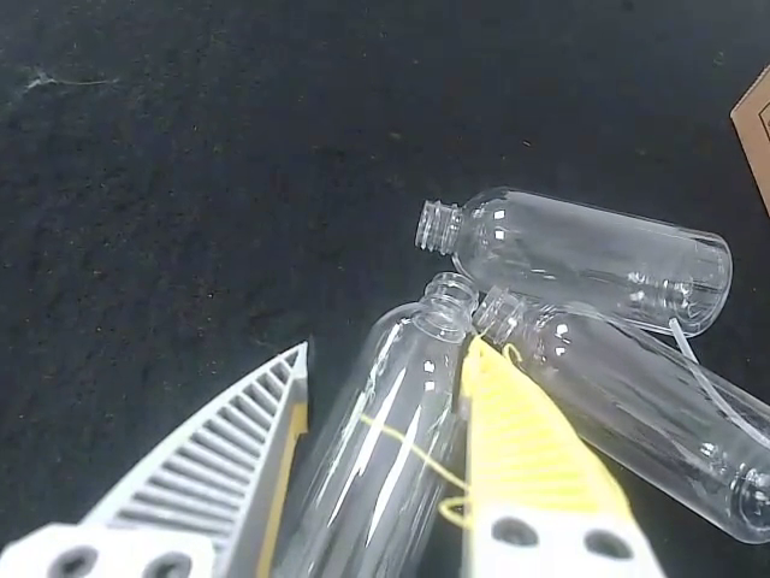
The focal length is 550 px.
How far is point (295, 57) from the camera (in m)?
0.28
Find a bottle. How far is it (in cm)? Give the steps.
Pixel: (645, 271)
Edge pixels: (418, 223), (727, 292)
Apparent span = √((727 - 418)² + (292 - 223)²) = 317 px
Real span ≈ 11.3 cm
Depth = focal length · real span / apparent span = 550 · 11.3 / 317 = 19.6 cm
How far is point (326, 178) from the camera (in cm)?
24.5
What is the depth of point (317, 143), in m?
0.26
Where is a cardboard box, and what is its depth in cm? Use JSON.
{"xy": [750, 114], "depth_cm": 30.9}
